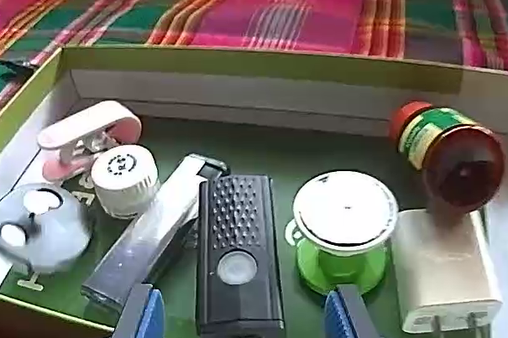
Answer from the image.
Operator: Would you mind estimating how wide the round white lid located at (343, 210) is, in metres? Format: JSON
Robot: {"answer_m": 0.034}
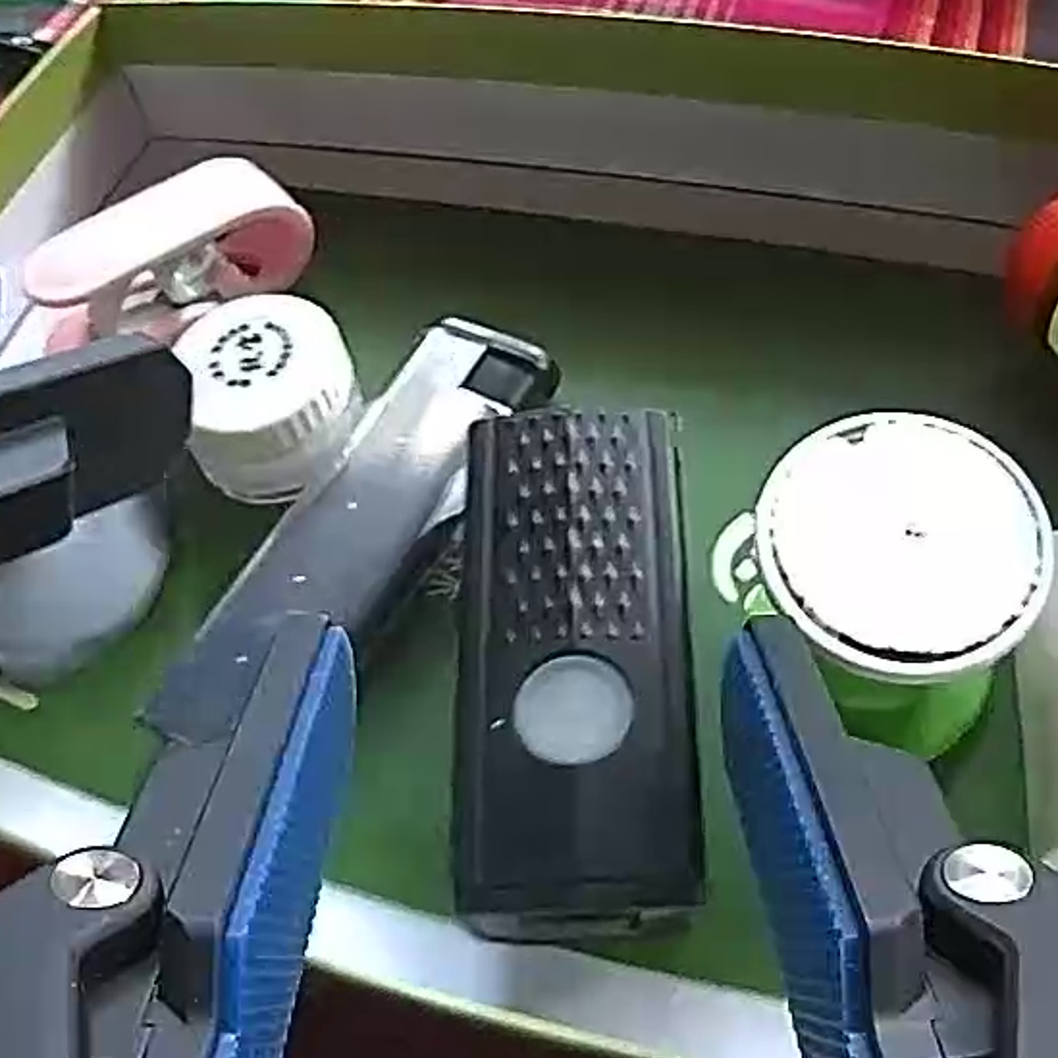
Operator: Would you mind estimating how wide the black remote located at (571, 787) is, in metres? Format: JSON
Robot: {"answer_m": 0.025}
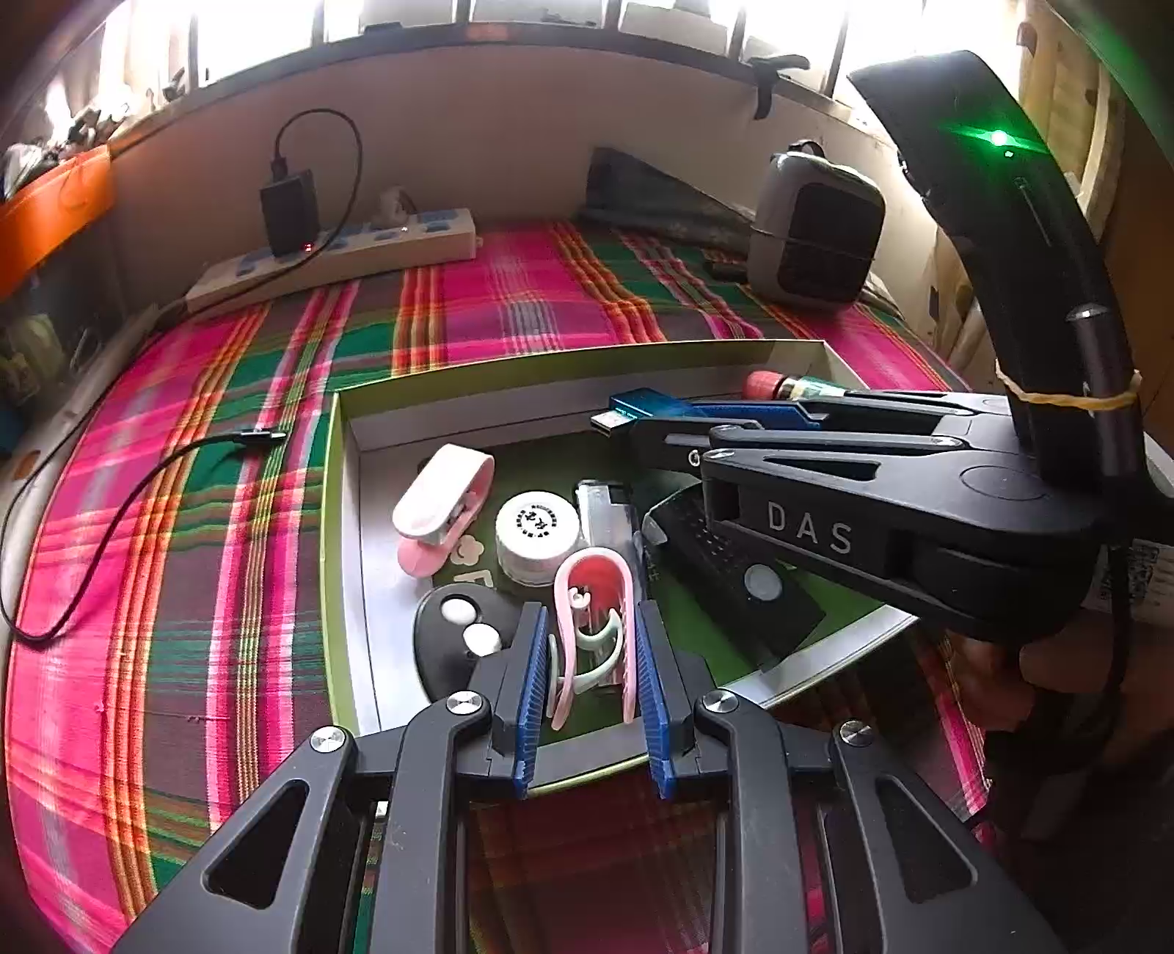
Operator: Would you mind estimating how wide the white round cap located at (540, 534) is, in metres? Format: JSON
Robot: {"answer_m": 0.026}
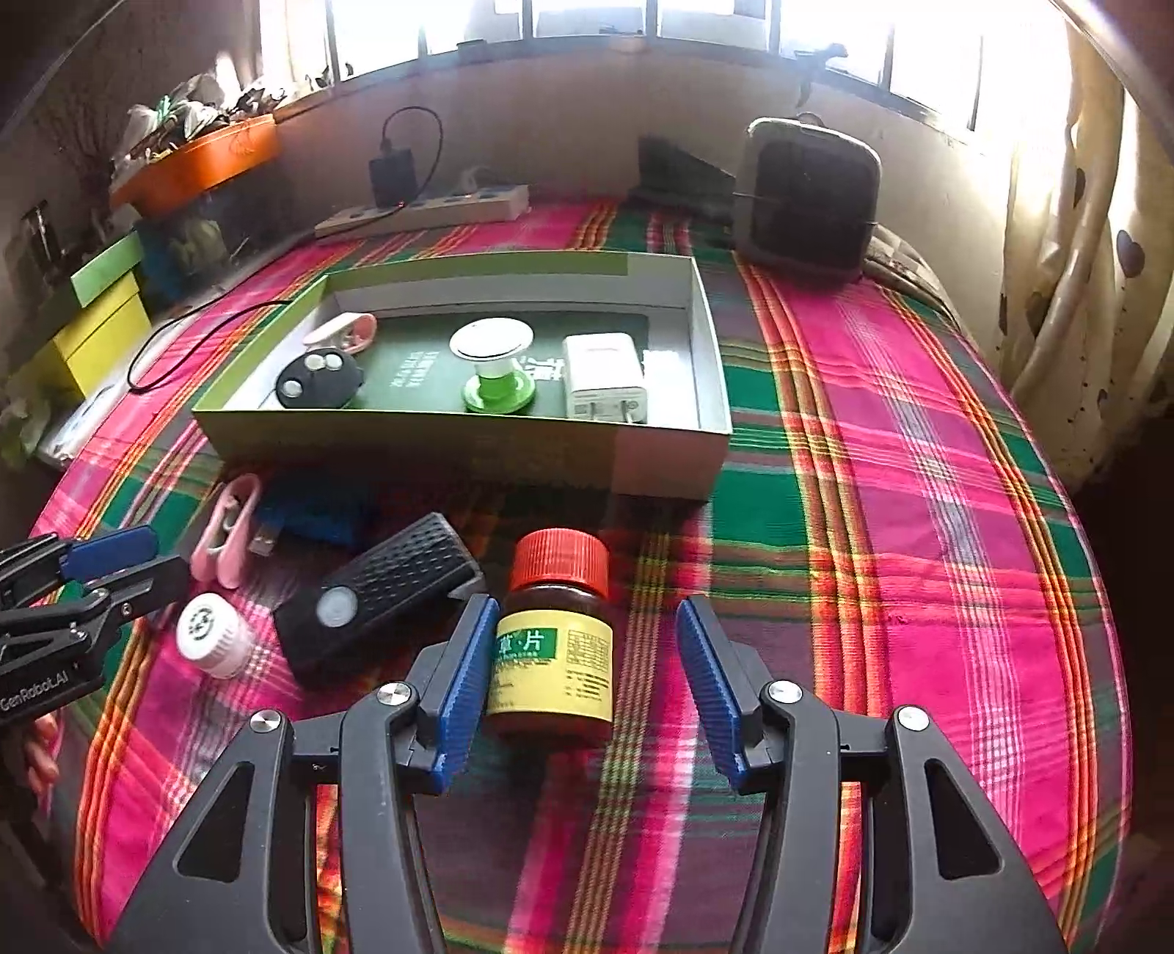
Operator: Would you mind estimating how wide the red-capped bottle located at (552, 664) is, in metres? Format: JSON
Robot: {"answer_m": 0.029}
